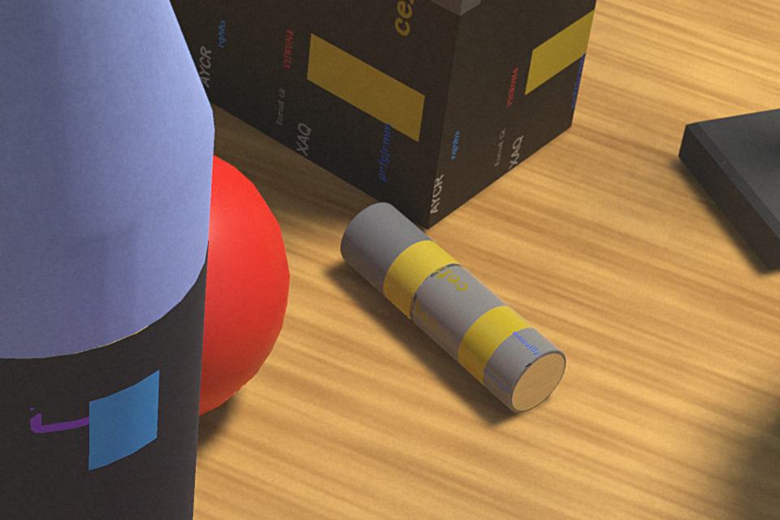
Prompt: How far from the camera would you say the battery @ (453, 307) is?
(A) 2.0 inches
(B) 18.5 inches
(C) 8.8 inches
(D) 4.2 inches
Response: (B) 18.5 inches

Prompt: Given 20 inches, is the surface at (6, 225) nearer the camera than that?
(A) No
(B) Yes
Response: (B) Yes

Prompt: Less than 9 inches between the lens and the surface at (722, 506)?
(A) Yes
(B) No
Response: (B) No

